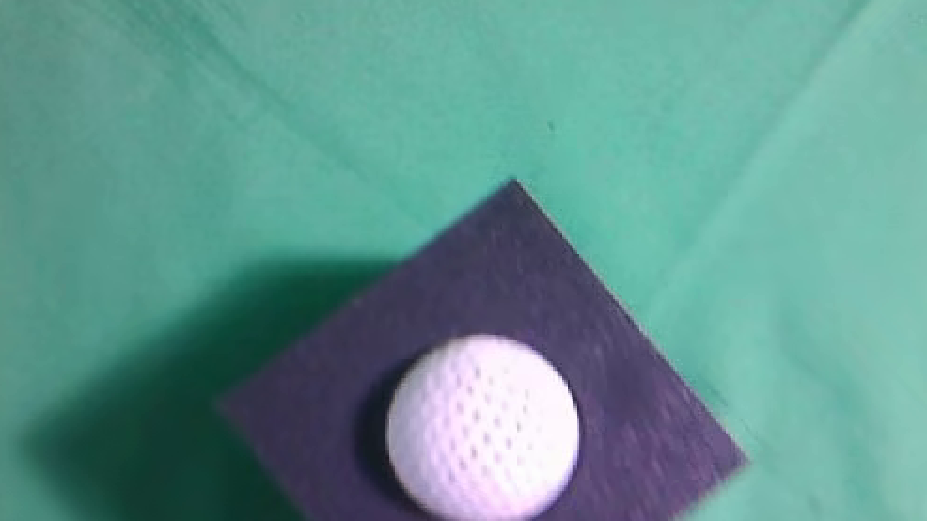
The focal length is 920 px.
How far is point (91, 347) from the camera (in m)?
0.280
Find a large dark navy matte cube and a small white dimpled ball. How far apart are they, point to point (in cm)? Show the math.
Large dark navy matte cube: pixel (636, 435), depth ≈ 19.7 cm
Small white dimpled ball: pixel (484, 431), depth ≈ 18.2 cm
Offset across the image ≈ 3.2 cm
Depth offset = 19.7 - 18.2 = 1.5 cm
Total distance = sqrt(offset across the image^2 + depth offset^2) = sqrt(3.2^2 + 1.5^2) = 3.5 cm
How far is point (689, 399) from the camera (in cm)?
19.8
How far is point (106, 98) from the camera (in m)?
0.290
